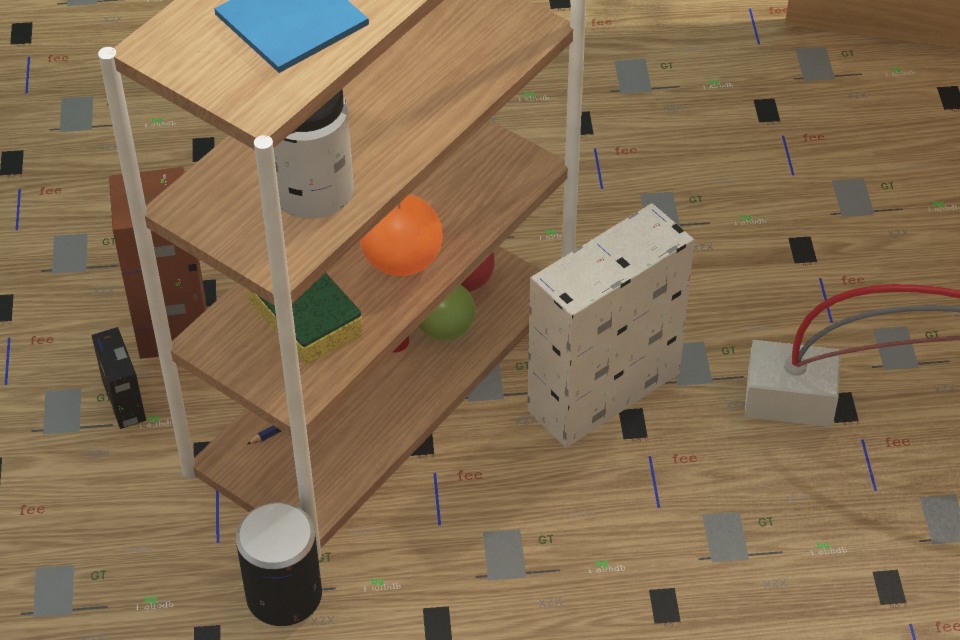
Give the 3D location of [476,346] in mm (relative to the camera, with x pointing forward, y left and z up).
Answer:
(2178, 4, -28)

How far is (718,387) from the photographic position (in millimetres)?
2160

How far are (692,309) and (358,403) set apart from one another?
1.256 feet

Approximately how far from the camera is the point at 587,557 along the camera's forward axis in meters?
2.03

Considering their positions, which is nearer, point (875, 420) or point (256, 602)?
point (256, 602)

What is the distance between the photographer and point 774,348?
2124 millimetres

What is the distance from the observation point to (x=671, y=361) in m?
2.14

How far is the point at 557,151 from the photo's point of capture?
7.817 feet

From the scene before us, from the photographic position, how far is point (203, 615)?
6.516 ft

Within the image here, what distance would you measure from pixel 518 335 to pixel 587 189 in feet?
0.79

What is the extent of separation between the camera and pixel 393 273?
6.448 ft

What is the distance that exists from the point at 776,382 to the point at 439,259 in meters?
0.37

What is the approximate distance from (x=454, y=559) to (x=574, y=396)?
20.1 cm

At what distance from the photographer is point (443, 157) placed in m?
1.85

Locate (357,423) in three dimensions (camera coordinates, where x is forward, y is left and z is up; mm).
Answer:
(2114, 126, -106)

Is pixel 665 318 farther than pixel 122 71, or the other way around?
pixel 665 318

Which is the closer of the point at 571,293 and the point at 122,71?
the point at 122,71
